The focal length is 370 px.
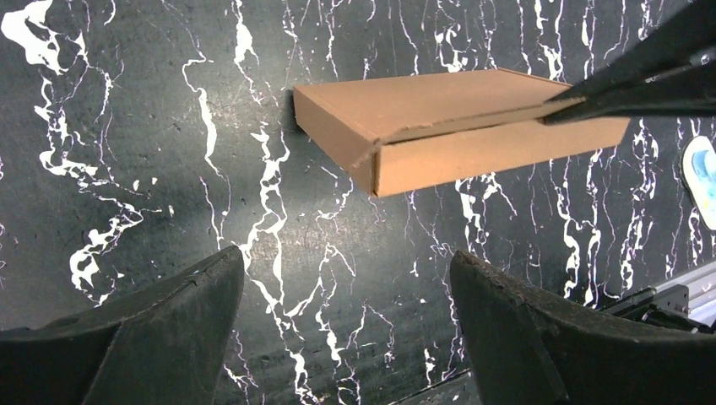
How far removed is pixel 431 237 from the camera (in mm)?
354

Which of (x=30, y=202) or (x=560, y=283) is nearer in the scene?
(x=30, y=202)

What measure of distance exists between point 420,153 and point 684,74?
11.2cm

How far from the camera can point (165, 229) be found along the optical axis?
0.264m

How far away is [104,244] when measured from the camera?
250 millimetres

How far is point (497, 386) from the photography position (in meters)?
0.099

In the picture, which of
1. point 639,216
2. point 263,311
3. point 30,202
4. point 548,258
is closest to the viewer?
point 30,202

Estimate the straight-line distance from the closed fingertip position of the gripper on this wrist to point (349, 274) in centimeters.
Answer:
18.1

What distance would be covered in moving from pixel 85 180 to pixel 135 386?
220 millimetres

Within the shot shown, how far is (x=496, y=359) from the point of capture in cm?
10.1

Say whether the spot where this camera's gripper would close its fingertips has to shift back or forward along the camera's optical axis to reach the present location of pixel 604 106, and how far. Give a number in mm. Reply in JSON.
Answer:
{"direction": "forward", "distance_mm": 29}

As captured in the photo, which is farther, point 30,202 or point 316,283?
point 316,283

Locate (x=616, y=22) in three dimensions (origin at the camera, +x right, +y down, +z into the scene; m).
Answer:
(0.306, -0.212, 0.416)

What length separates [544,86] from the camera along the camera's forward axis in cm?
26.3

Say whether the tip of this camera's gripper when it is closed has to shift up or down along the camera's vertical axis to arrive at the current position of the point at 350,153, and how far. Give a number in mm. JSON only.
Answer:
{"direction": "up", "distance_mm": 46}

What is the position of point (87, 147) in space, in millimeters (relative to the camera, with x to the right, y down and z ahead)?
(-175, -39, 239)

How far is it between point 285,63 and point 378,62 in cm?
8.0

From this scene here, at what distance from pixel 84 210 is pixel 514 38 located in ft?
1.319

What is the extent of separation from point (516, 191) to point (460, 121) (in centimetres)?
23.7

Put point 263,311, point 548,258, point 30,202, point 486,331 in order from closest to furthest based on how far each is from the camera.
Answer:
1. point 486,331
2. point 30,202
3. point 263,311
4. point 548,258

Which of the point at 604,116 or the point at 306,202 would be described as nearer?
the point at 604,116

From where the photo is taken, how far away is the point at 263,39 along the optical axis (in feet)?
0.893

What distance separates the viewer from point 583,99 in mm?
188

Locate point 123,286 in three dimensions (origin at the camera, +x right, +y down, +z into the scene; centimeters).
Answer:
(-16.2, 5.7, 25.8)

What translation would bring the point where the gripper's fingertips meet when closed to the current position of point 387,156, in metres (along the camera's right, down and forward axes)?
(0.020, -0.042, 0.027)

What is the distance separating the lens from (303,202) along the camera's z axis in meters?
0.300

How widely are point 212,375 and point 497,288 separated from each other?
91 millimetres
